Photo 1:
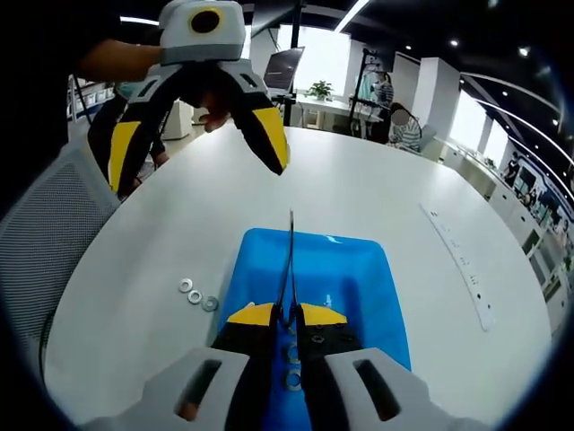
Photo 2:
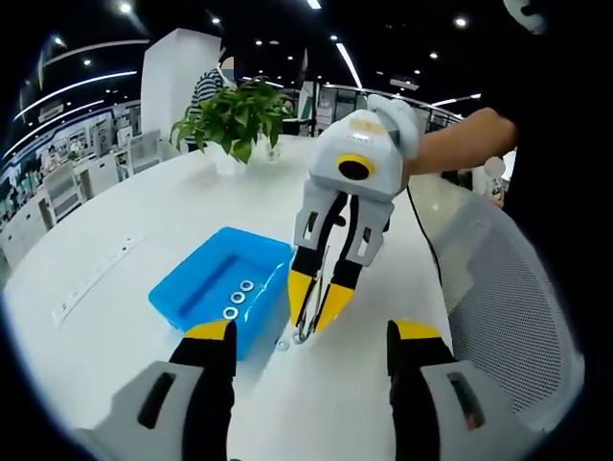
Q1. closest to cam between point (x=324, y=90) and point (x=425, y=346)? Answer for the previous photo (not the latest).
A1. point (x=425, y=346)

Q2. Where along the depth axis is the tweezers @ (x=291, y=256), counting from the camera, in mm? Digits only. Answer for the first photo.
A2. 166

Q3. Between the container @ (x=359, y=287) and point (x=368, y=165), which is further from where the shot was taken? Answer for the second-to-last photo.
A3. point (x=368, y=165)

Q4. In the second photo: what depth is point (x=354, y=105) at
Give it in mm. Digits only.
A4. 5331

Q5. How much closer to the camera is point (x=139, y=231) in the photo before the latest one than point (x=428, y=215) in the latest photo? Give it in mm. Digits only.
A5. 2205

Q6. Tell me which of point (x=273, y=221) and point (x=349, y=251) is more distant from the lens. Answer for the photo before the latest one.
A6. point (x=273, y=221)

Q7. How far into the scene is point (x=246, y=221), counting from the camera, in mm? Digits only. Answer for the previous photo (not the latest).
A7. 241

